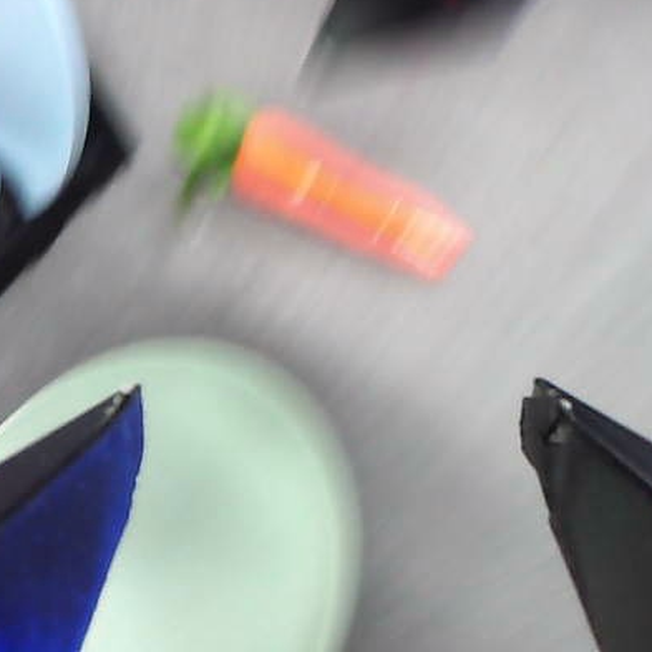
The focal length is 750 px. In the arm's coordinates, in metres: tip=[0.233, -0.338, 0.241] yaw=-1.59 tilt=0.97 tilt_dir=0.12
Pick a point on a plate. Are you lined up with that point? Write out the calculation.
Plate: pixel (209, 505)
Going straight down, the gripper lands at: (442, 618)
Error right in the picture ≈ -0.106 m
Error up in the picture ≈ 0.051 m
Picture right, in the arm's axes = (cos(yaw), sin(yaw)) = (cos(-1.59), sin(-1.59)) = (-0.019, -1.000)
Picture up, in the arm's axes = (-sin(yaw), cos(yaw)) = (1.000, -0.019)
Move = error right × picture right + error up × picture up = -0.106 × (-0.019, -1.000) + 0.051 × (1.000, -0.019) = (0.053, 0.105) m
Target = tip + move = (0.233, -0.338) + (0.053, 0.105) = (0.286, -0.233) m
Distance to move = √(0.053² + 0.105²) = 0.118 m
Lined up (within 0.02 m)? 0.118 ≥ 0.02, so no
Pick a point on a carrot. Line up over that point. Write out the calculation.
Carrot: pixel (340, 196)
Going straight down, the gripper lands at: (442, 618)
Error right in the picture ≈ -0.036 m
Error up in the picture ≈ 0.206 m
Picture right, in the arm's axes = (cos(yaw), sin(yaw)) = (cos(-1.59), sin(-1.59)) = (-0.019, -1.000)
Picture up, in the arm's axes = (-sin(yaw), cos(yaw)) = (1.000, -0.019)
Move = error right × picture right + error up × picture up = -0.036 × (-0.019, -1.000) + 0.206 × (1.000, -0.019) = (0.207, 0.032) m
Target = tip + move = (0.233, -0.338) + (0.207, 0.032) = (0.440, -0.306) m
Distance to move = √(0.207² + 0.032²) = 0.209 m
Lined up already (within 0.02 m)? 0.209 ≥ 0.02, so no
